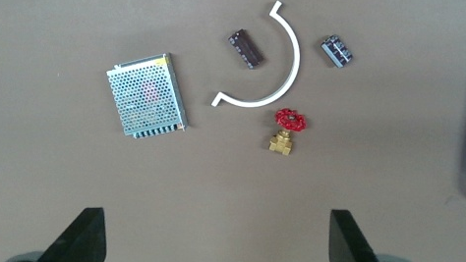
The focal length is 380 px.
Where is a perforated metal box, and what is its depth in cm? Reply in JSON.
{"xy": [145, 87], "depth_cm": 61.4}
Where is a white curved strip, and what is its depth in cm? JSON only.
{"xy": [221, 96], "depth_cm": 62.2}
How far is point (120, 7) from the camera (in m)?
0.63
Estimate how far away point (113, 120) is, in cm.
66.2
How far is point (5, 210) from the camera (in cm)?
70.0
